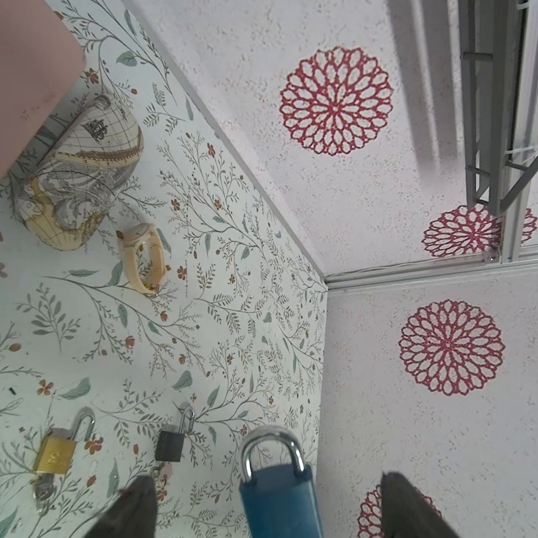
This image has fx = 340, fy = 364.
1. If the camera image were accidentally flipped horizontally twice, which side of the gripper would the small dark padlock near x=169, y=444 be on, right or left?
left
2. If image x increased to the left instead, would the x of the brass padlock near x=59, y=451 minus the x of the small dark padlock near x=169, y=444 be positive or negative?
positive
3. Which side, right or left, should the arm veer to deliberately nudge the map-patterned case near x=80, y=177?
left
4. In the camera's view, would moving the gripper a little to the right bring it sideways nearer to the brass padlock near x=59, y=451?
no
